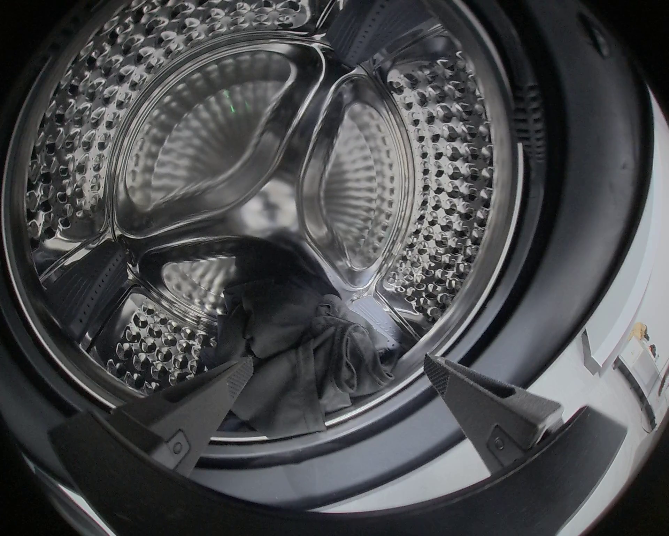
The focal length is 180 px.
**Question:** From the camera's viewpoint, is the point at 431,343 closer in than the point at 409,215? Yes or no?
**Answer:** Yes

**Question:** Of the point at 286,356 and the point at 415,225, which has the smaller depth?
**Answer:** Of the point at 415,225 and the point at 286,356, the one nearer the lens is the point at 286,356.

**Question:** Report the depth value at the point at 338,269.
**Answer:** From the lens, the point at 338,269 is about 33.8 centimeters away.

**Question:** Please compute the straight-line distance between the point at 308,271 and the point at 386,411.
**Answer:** The Euclidean distance from the point at 308,271 to the point at 386,411 measures 23.1 centimeters.

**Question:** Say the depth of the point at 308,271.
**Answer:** The point at 308,271 sits 30.7 centimeters from the camera.

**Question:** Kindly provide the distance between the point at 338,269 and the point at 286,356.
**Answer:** Taking depth into account, the point at 338,269 and the point at 286,356 are 20.9 centimeters apart.

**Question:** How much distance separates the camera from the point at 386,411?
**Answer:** From the look of it, the point at 386,411 is 14.0 centimeters from the camera.

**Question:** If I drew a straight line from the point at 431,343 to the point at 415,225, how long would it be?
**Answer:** distance from the point at 431,343 to the point at 415,225 is roughly 21.6 centimeters

